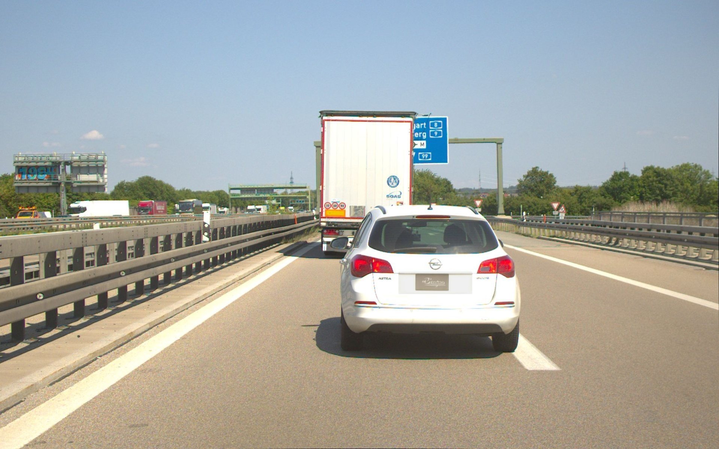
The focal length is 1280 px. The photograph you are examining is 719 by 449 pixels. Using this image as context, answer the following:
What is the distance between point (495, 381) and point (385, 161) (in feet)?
77.4

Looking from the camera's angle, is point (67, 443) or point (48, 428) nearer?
point (67, 443)

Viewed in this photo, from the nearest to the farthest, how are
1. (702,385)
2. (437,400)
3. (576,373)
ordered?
(437,400), (702,385), (576,373)

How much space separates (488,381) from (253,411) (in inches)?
98.3

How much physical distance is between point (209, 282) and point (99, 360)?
35.9ft

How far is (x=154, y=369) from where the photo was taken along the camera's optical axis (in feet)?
38.1

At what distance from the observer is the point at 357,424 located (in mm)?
8744

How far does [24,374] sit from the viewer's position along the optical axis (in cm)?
1062

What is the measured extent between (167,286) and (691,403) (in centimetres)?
1235

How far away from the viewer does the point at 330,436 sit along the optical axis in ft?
27.6

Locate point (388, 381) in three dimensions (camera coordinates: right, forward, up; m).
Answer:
(0.27, 10.93, -1.37)

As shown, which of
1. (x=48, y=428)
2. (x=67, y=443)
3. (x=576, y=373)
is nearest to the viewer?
(x=67, y=443)

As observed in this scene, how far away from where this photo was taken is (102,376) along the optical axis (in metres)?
11.0

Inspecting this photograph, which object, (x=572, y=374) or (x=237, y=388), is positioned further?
(x=572, y=374)

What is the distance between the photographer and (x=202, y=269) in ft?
81.3

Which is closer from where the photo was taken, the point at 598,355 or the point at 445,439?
the point at 445,439

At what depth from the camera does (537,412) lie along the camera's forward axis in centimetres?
941

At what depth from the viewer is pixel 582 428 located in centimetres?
868

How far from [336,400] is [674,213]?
3468 centimetres

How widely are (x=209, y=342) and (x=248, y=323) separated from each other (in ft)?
6.92

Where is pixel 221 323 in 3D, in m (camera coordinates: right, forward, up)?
(-1.66, 15.81, -1.27)

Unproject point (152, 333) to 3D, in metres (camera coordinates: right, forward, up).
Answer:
(-2.31, 14.48, -1.27)

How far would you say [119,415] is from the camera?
9.08 m
